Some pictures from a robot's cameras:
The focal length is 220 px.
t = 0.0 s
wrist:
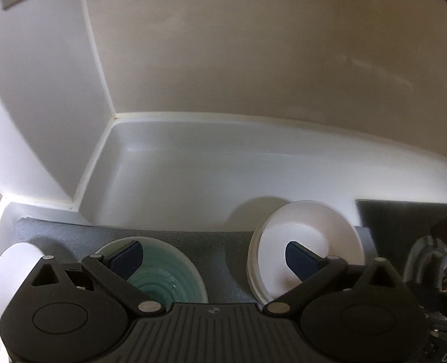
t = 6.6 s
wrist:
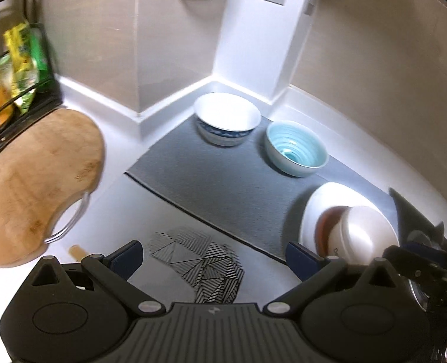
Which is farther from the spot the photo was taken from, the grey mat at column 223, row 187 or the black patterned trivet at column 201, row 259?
The grey mat is deeper.
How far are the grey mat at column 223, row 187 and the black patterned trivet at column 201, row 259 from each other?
Roughly 0.121 m.
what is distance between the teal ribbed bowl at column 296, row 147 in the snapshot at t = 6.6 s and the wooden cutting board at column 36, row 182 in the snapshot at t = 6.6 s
Best guess: 0.477 m.
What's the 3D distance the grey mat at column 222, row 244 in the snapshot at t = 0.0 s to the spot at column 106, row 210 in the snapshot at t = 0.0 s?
~0.158 m
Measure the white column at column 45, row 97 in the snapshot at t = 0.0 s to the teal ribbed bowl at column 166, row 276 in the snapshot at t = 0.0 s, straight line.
Around 0.210 m.
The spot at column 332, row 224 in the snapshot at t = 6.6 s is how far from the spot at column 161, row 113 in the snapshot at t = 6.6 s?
roughly 0.342 m
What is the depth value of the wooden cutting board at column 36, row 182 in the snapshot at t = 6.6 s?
The wooden cutting board at column 36, row 182 in the snapshot at t = 6.6 s sits about 0.257 m away.
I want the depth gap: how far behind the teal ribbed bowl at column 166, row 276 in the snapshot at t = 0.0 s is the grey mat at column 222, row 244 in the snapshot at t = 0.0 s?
Estimated 0.040 m.
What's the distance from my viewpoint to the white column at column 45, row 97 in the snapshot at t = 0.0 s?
I'd say 0.139 m.
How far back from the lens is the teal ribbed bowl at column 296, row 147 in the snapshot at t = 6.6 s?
Roughly 0.415 m.
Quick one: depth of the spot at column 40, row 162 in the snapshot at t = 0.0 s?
Roughly 0.150 m.
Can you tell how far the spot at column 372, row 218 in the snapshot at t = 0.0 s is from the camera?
0.270 m, roughly.
